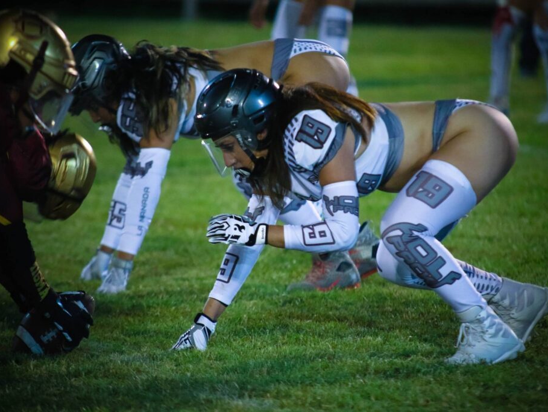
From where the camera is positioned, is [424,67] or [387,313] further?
[424,67]

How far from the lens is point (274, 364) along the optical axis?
8.64m

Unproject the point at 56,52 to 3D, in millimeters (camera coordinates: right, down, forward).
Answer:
(-1045, -734, 8335)

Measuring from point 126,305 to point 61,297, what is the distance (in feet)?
5.55

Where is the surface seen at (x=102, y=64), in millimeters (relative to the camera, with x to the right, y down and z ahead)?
(-1073, -883, 10836)

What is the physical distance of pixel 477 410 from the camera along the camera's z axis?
24.2 ft

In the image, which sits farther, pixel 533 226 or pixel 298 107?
pixel 533 226

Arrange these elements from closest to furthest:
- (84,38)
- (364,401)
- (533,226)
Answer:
(364,401) → (84,38) → (533,226)

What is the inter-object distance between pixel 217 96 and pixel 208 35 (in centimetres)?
3604

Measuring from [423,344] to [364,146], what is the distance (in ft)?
4.09

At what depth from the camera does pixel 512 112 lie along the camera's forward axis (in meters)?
25.7

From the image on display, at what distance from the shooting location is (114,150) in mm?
23609

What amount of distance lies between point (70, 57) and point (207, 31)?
37895mm

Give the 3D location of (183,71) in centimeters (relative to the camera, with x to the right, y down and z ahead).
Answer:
(-59, -88, 1135)

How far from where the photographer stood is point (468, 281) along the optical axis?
27.2 feet

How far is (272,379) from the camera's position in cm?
823

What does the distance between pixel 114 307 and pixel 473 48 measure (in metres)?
32.1

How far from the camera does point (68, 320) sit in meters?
9.26

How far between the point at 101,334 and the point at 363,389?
2653 mm

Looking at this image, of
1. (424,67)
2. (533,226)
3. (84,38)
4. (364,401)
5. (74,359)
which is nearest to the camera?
(364,401)

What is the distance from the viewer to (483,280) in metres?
9.09

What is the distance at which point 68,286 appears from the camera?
41.0ft

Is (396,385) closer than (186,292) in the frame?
Yes
